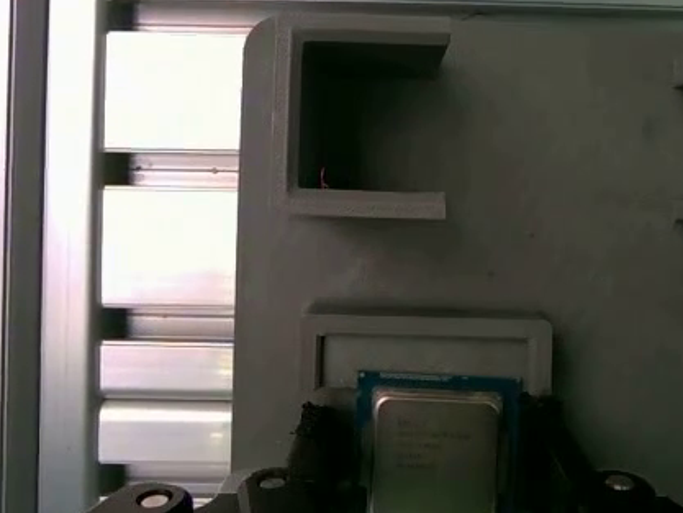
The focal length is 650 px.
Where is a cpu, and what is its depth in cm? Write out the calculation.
Location: (431, 459)
Opposite edges: (359, 450), (518, 458)
Apparent size = sqrt((518 - 359)^2 + (458 - 450)^2) = 159 px
Physical size: about 3.6 cm
Distance = focal length * physical size / apparent size = 650 * 3.6 / 159 = 14.7 cm
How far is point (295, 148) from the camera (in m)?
0.124
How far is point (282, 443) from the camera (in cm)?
15.5
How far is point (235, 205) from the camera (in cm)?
16.6
